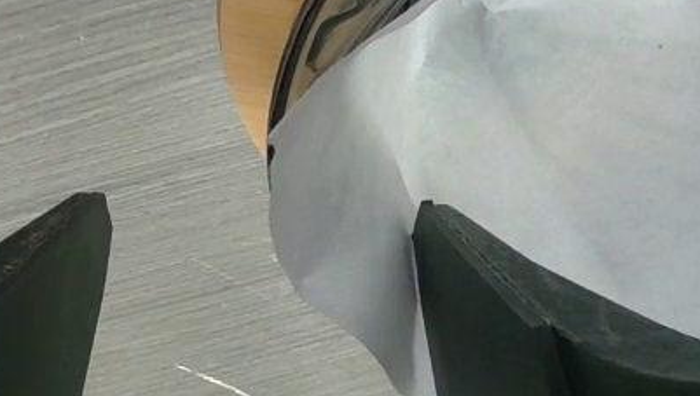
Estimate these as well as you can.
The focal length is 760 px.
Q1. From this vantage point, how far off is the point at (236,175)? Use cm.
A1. The camera is 31 cm from the point at (236,175).

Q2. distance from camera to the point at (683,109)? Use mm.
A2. It's roughly 143 mm from the lens.

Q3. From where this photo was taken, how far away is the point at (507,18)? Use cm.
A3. It's about 14 cm away.

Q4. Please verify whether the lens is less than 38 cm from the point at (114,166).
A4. yes

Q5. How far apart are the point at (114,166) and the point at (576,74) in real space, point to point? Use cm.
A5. They're about 20 cm apart.

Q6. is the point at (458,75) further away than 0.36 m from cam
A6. no

